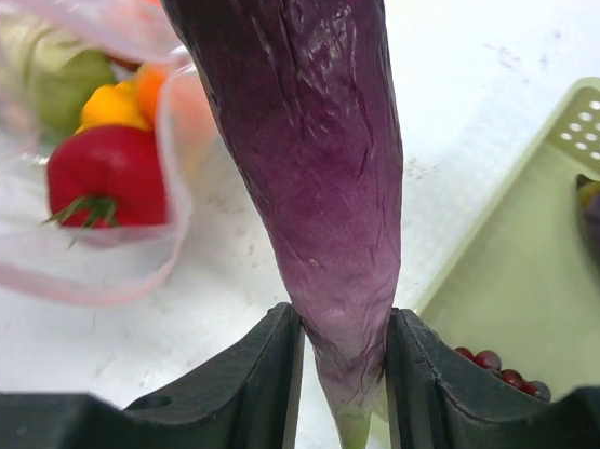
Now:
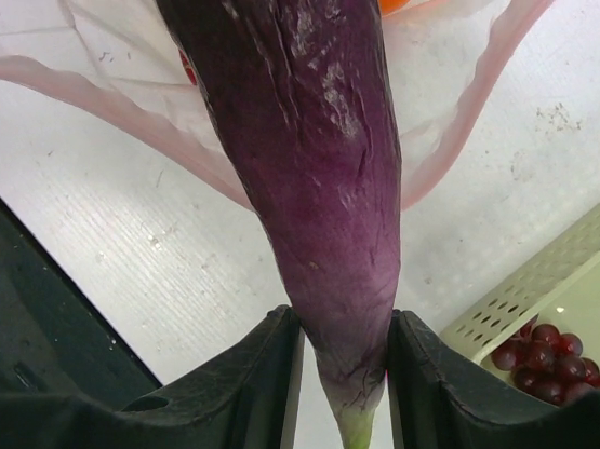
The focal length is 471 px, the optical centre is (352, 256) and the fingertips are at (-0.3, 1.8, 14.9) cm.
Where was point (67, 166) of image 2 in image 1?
[21, 333]
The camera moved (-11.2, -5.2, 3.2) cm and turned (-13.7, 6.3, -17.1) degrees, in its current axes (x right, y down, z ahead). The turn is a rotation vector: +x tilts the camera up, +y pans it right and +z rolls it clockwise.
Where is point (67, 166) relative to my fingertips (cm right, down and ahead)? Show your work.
Match in image 1: (21, 333)
Lens distortion: small
With the camera's turn undone = (21, 333) rotated by (13.7, -6.3, 17.1) degrees = (-60, 103)
Disparity in x = -60 - 67 = -127 px
Pixels from centre = -60 - 352 = -412 px
Depth = (focal length * move right - pixels from centre * move ahead) / disparity = (471 * (-11.2) - (-412) * 3.2) / (-127) = (-5275.2 - (-1318.4)) / (-127) = -3956.8 / (-127) = 31.2 cm
Right of the camera ≈ -19.1 cm
Down from the camera ≈ -6.0 cm
From the fingertips = (right, down, depth) - fingertips = (-19.1, -6.0, 31.2) - (-0.3, 1.8, 14.9) = (-18.8, -7.8, 16.3) cm
Between the fingers? no
